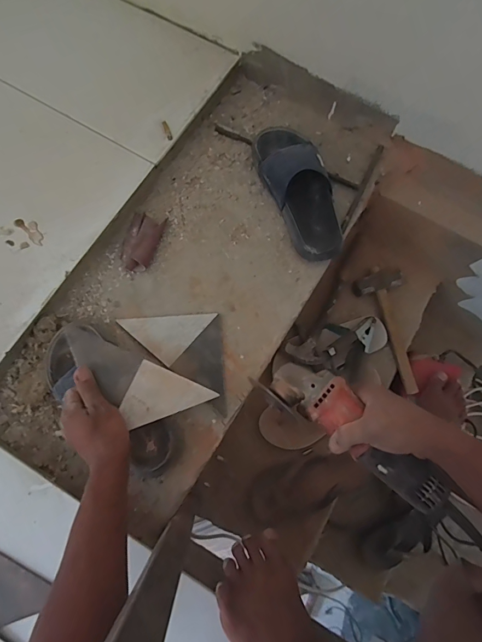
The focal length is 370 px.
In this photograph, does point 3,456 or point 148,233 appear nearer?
point 3,456

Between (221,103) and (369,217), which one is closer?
(221,103)

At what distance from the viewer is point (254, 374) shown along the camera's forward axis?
61.6cm

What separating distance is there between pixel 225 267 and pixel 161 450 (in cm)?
32.1

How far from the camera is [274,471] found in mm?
778

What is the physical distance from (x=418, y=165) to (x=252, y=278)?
38.9cm

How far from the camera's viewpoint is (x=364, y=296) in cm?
86.3

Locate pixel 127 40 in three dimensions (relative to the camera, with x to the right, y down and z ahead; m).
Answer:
(-0.222, -0.548, 0.728)

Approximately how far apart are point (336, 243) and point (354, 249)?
0.29m

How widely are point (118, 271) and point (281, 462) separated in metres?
0.50

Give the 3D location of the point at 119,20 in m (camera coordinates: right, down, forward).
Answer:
(-0.238, -0.590, 0.732)

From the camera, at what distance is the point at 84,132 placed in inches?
26.11

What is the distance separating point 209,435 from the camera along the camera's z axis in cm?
58.8

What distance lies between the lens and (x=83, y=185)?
64.4 centimetres

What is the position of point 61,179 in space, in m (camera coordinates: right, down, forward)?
(-0.309, -0.244, 0.643)

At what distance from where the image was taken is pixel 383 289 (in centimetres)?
84.7

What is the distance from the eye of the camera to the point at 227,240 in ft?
2.26

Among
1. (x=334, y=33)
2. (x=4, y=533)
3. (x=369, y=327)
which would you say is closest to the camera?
(x=4, y=533)

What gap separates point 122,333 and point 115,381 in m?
0.12

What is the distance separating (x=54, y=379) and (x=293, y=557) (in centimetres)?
55.8

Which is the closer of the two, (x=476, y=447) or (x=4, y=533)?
(x=476, y=447)

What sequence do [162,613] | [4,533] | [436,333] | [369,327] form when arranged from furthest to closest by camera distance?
1. [436,333]
2. [369,327]
3. [4,533]
4. [162,613]

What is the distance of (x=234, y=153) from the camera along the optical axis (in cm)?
71.9
